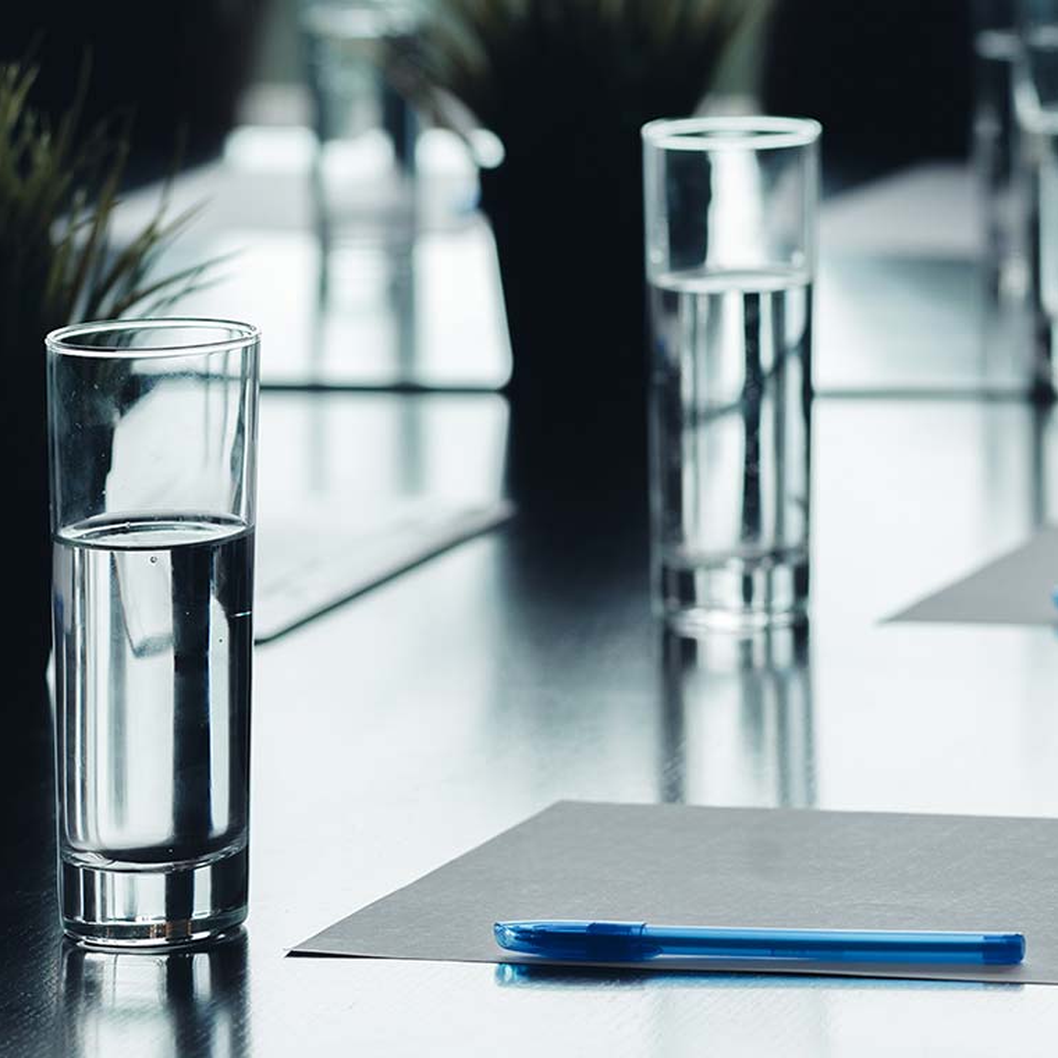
measured depth of the gray notepaper sheet @ (945, 888)	1.4 meters
the point at (714, 163) range from camera	1.8 meters
the glass of water @ (152, 624) range from camera	1.4 meters
